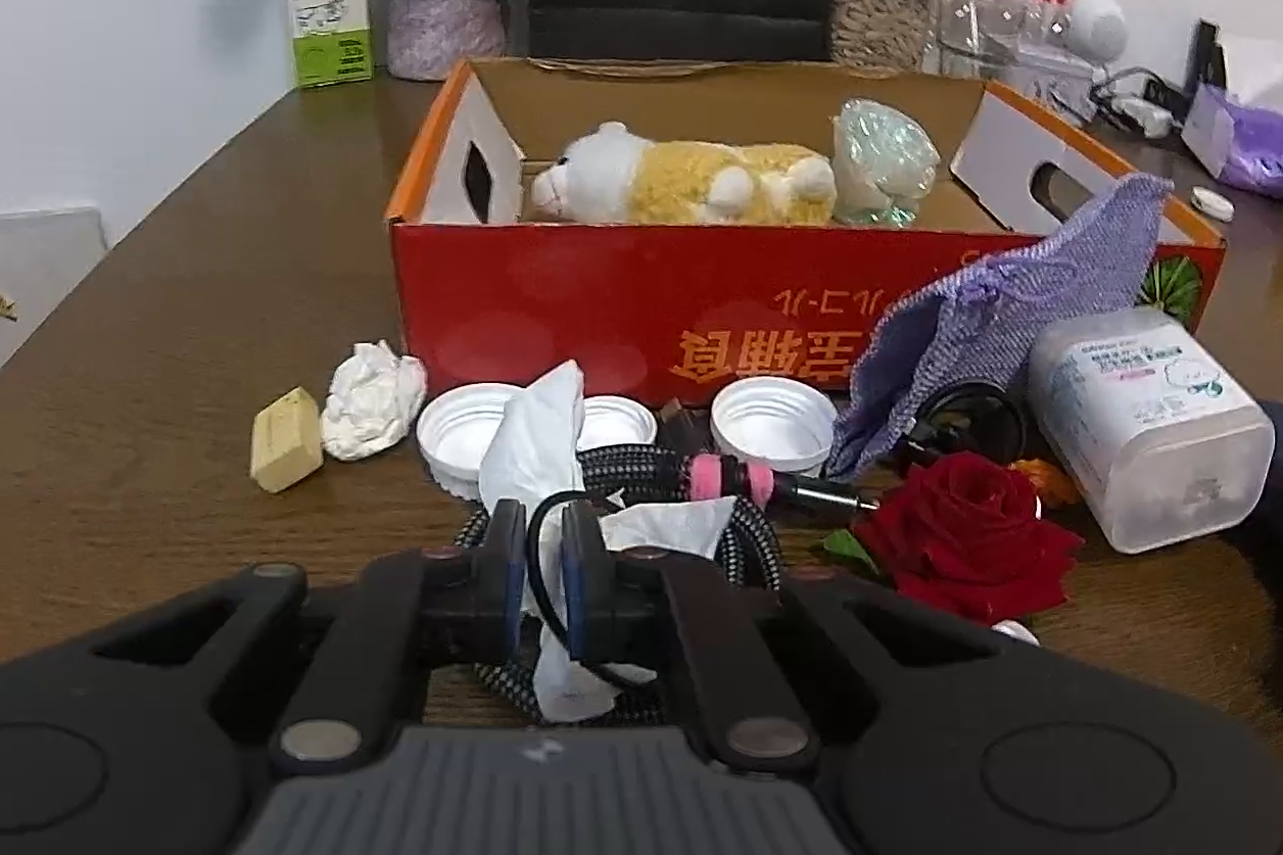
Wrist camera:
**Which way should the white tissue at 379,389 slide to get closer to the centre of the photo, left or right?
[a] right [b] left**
[a]

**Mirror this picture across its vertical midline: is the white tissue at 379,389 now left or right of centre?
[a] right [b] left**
[a]

